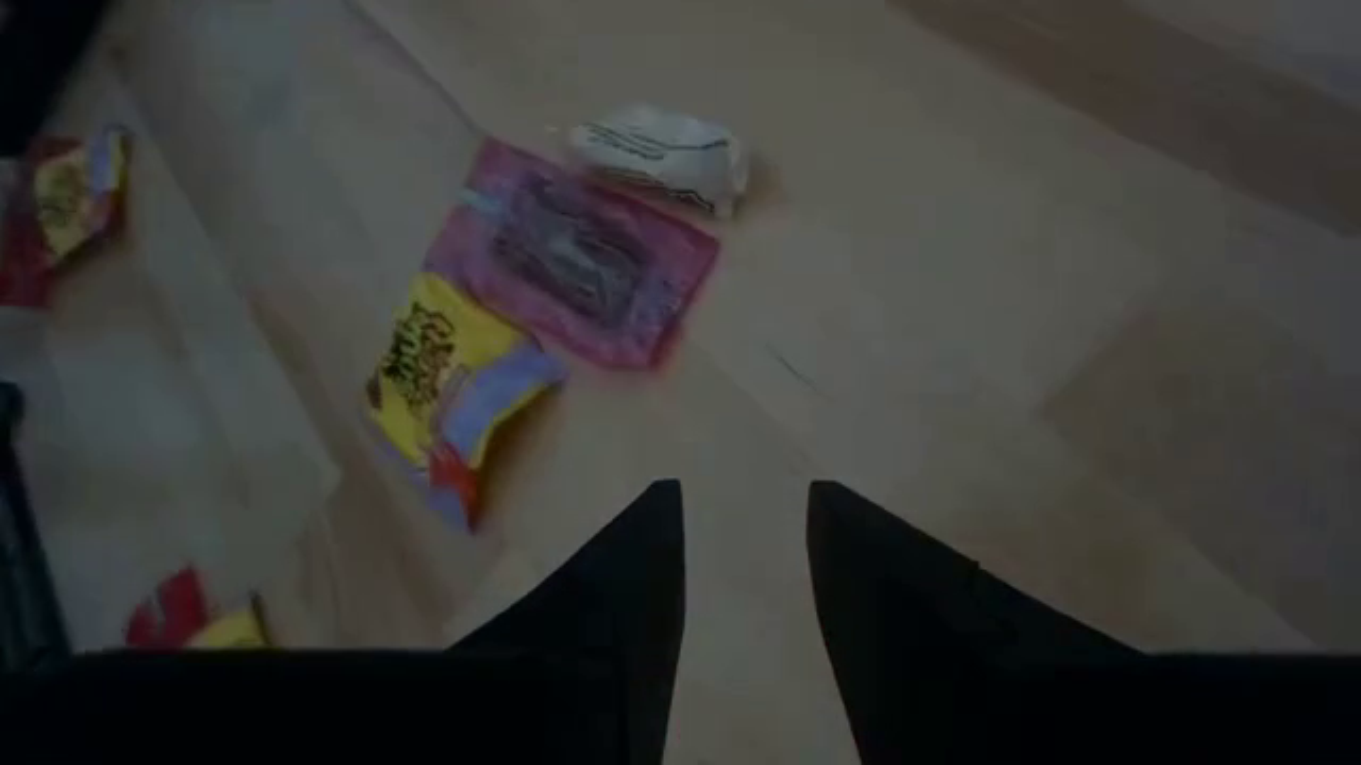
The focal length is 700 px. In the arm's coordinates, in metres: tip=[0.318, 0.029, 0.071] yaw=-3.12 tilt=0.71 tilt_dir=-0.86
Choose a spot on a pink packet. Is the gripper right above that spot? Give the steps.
Pink packet: pixel (583, 264)
Where the gripper would land: (879, 507)
Error right in the image: about -0.093 m
Error up in the image: about 0.080 m
Image right, in the arm's axes = (cos(yaw), sin(yaw)) = (cos(-3.12), sin(-3.12)) = (-1.000, -0.022)
Image up, in the arm's axes = (-sin(yaw), cos(yaw)) = (0.022, -1.000)
Move = error right * image right + error up * image up = -0.093 * (-1.000, -0.022) + 0.080 * (0.022, -1.000) = (0.095, -0.078) m
Target = tip + move = (0.318, 0.029) + (0.095, -0.078) = (0.413, -0.049) m
Length of the move = sqrt(0.095^2 + (-0.078)^2) = 0.123 m
Lined up (within 0.02 m)? 0.123 >= 0.02, so no
